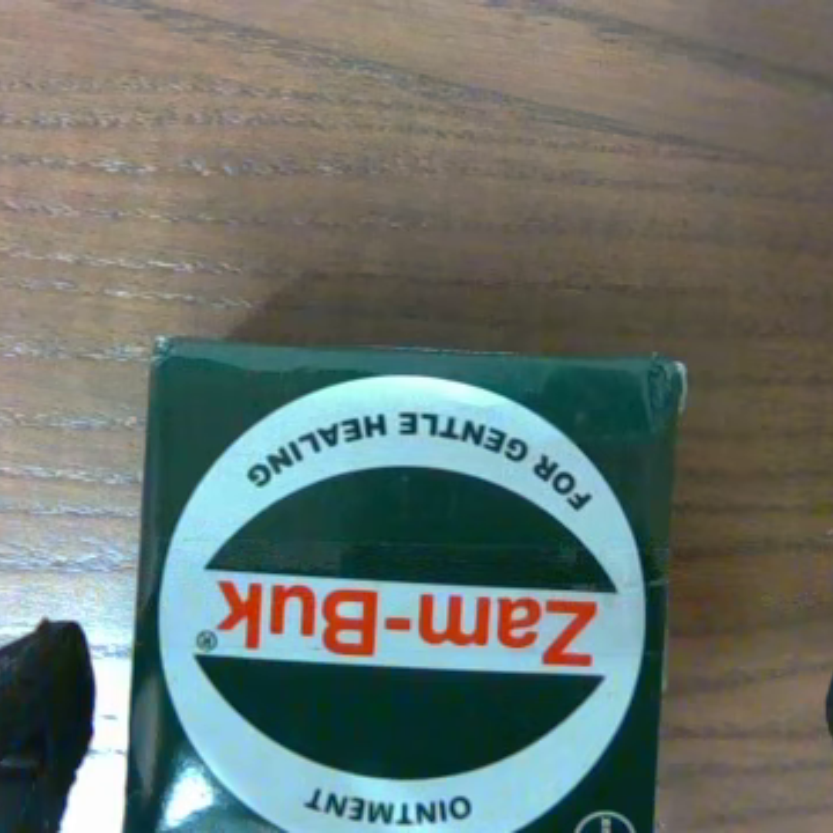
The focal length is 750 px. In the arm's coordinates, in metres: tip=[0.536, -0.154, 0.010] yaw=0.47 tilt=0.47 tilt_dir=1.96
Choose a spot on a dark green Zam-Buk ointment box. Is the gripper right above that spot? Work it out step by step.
Dark green Zam-Buk ointment box: pixel (408, 544)
Going straight down, the gripper lands at: (456, 689)
Gap right in the picture ~ -0.006 m
Gap up in the picture ~ 0.019 m
Picture right, in the arm's axes = (cos(yaw), sin(yaw)) = (cos(0.47), sin(0.47)) = (0.892, 0.453)
Picture up, in the arm's axes = (-sin(yaw), cos(yaw)) = (-0.453, 0.892)
Move = gap right * picture right + gap up * picture up = -0.006 * (0.892, 0.453) + 0.019 * (-0.453, 0.892) = (-0.014, 0.014) m
Target = tip + move = (0.536, -0.154) + (-0.014, 0.014) = (0.522, -0.140) m
Distance to move = sqrt((-0.014)**2 + 0.014**2) = 0.01980 m
Lined up (within 0.02 m)? 0.01980 < 0.02, so yes
